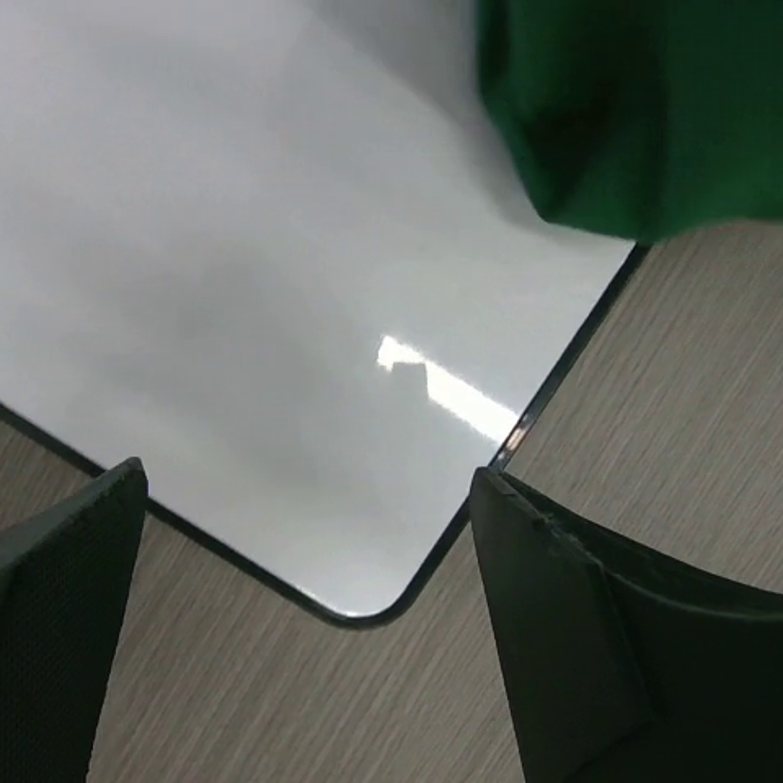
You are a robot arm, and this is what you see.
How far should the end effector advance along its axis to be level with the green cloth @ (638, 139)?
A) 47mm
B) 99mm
B) 99mm
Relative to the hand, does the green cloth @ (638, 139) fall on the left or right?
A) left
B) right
B) right
